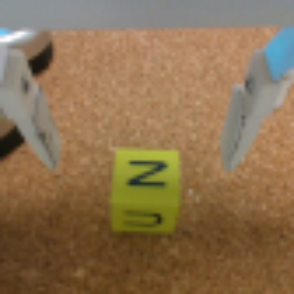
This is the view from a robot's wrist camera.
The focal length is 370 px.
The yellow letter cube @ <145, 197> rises three centimetres from the table.
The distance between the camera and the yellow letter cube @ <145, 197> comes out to nineteen centimetres.
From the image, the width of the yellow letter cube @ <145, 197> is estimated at three centimetres.
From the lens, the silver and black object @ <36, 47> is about twenty-seven centimetres away.
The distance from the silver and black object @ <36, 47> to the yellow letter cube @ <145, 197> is fifteen centimetres.
